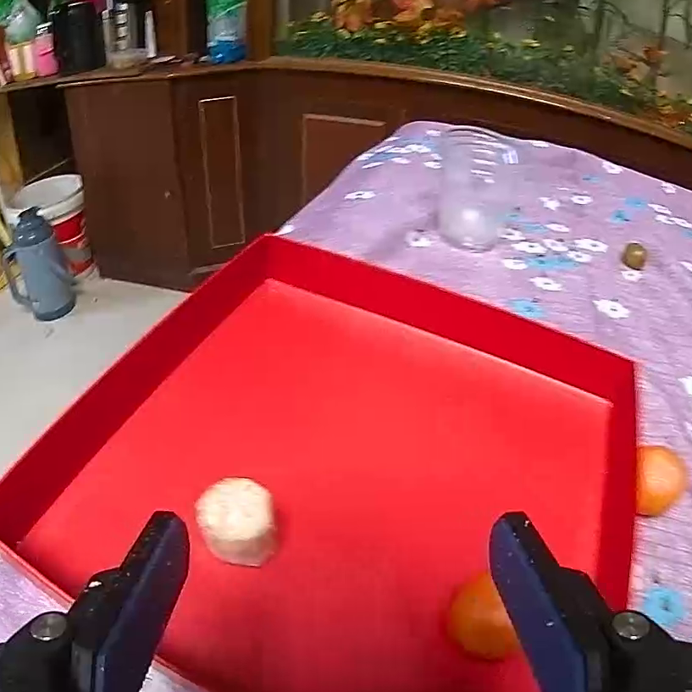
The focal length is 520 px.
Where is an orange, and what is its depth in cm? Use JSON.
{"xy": [664, 477], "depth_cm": 21.1}
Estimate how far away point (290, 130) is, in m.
1.35
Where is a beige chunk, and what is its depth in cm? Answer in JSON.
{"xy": [236, 519], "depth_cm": 18.4}
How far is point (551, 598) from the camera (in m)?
0.08
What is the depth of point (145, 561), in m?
0.09
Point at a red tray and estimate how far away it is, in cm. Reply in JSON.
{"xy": [395, 412], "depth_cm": 26.0}
